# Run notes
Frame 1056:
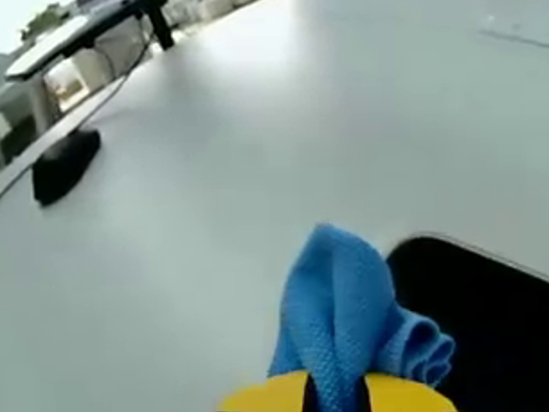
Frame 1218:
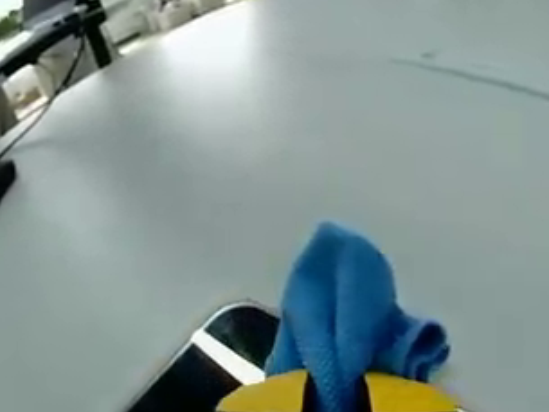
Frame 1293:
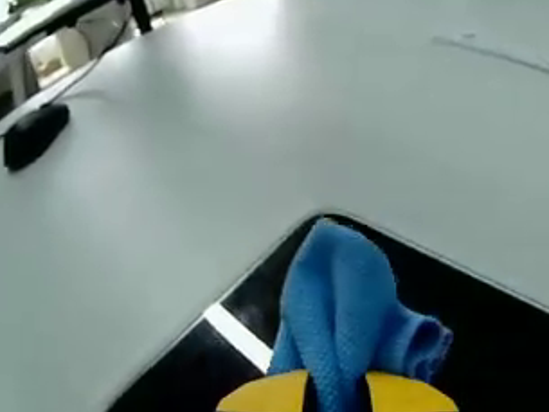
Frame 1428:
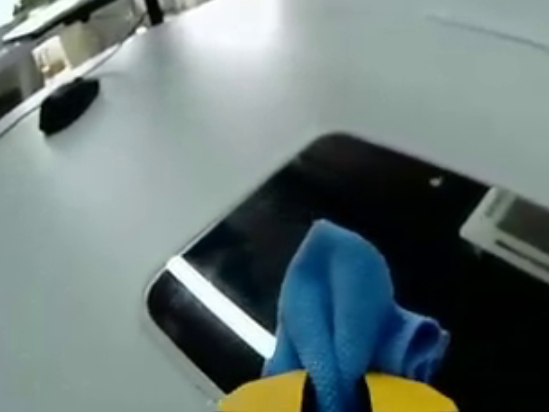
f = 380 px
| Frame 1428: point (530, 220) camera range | 15.4 cm. |
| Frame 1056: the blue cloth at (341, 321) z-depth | 11.3 cm. |
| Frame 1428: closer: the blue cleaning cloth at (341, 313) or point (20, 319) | The blue cleaning cloth at (341, 313). |
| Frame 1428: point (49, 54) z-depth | 346.2 cm. |
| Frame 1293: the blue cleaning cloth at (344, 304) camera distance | 11.5 cm. |
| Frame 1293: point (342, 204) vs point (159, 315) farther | Point (342, 204). |
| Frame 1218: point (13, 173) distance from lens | 33.6 cm. |
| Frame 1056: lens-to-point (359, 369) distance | 10.2 cm. |
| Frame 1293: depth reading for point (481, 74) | 27.8 cm. |
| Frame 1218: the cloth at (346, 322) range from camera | 11.2 cm. |
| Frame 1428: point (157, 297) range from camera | 17.3 cm. |
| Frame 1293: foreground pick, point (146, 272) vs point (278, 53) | Point (146, 272). |
